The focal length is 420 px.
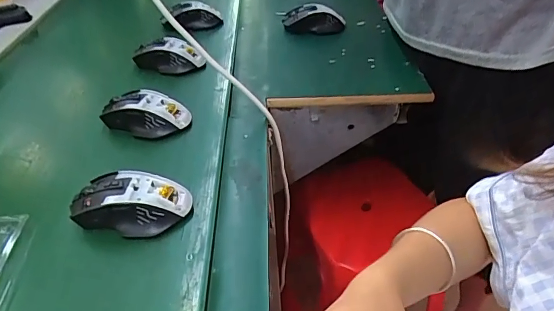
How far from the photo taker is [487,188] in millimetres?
379

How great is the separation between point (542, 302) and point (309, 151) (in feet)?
1.47

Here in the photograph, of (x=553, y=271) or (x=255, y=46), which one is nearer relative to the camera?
(x=553, y=271)

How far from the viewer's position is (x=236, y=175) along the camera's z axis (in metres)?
0.48

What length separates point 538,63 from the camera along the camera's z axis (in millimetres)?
502

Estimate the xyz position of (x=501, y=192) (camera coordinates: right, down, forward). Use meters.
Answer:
(0.199, 0.033, 0.355)

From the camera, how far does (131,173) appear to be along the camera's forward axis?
441 mm

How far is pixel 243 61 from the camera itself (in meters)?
0.70

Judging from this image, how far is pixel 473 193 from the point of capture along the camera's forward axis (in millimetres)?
394

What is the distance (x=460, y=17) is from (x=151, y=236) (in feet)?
1.54

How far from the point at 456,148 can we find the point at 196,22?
56.6cm

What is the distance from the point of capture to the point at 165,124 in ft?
1.80

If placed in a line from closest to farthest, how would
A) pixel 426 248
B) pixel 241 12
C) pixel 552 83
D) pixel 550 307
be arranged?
pixel 550 307
pixel 426 248
pixel 552 83
pixel 241 12

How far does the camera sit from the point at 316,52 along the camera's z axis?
71.6 centimetres

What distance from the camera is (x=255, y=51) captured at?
0.72 m

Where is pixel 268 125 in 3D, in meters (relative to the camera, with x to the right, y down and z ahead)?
(-0.011, -0.041, 0.577)

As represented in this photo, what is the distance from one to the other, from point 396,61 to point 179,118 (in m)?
0.37

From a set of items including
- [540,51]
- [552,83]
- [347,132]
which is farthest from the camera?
[552,83]

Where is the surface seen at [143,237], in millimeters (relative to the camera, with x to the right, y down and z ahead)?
(-131, 81, 417)

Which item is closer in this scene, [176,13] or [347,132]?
[347,132]

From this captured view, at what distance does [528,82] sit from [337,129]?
0.36 meters

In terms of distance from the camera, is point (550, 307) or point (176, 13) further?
point (176, 13)

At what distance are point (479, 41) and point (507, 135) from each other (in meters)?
0.34
